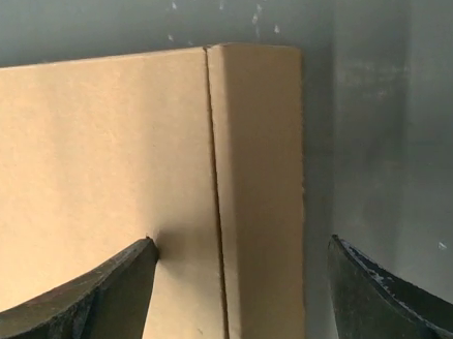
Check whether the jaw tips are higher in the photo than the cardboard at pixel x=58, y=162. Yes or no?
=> no
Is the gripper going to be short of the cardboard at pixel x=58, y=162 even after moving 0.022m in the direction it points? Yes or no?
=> yes
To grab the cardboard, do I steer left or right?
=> left
